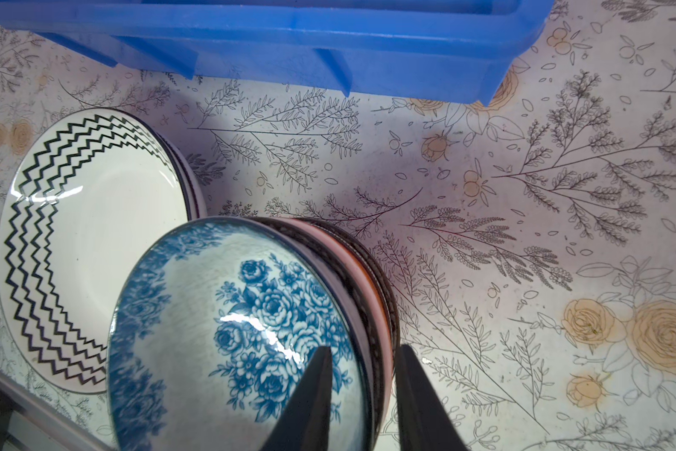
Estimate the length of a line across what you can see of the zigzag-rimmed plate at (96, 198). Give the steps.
Real span ≈ 20.3 cm
Edge pixels: (24, 355), (138, 120)
Apparent span = sqrt((138 - 24)^2 + (355 - 120)^2) = 261 px
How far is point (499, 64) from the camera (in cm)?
13.8
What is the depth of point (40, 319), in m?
0.247
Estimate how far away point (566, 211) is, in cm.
18.8
